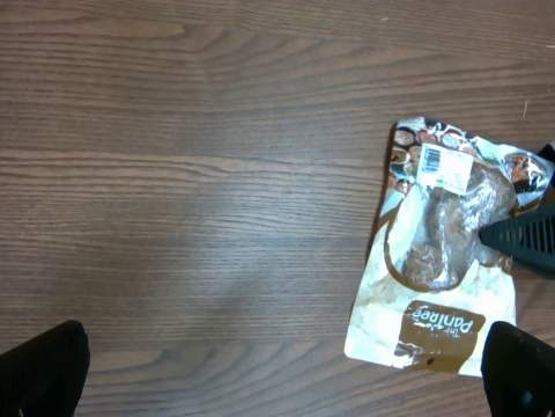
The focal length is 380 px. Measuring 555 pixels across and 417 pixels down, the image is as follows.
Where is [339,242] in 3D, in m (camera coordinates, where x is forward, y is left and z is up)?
(0.345, -0.057, -0.031)

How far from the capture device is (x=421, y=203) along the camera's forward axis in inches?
13.85

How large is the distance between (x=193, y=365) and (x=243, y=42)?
11.42 inches

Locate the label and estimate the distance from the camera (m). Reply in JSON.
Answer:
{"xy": [445, 170], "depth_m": 0.353}

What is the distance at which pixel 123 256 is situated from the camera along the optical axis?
12.18 inches

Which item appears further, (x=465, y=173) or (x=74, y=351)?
(x=465, y=173)

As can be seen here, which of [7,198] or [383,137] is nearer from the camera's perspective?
[7,198]

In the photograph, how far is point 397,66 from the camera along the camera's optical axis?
0.379 metres

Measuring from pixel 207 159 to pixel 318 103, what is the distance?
0.118 meters

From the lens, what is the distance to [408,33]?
1.268 feet

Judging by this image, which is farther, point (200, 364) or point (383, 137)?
point (383, 137)

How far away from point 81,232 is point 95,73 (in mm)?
136

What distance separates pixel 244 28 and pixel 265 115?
3.39 inches

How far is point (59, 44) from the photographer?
1.049 ft

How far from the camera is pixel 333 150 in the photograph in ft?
1.164

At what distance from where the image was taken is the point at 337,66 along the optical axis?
366 mm

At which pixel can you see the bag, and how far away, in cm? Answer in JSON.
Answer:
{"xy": [434, 278], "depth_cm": 34.5}

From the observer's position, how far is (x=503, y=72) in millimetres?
403

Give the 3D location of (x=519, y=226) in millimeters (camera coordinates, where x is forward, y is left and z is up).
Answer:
(321, -210, -15)
